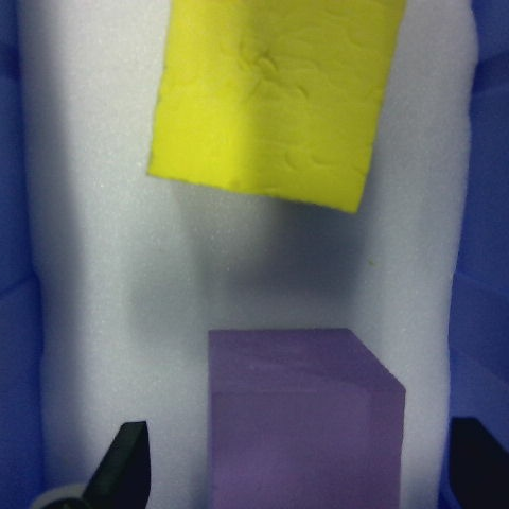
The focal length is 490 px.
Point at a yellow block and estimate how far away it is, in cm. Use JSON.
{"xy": [273, 98], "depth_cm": 12.9}
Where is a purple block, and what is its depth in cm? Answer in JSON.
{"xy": [306, 415], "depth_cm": 14.6}
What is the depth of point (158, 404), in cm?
20.0
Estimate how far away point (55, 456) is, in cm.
19.8
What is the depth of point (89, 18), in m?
0.175
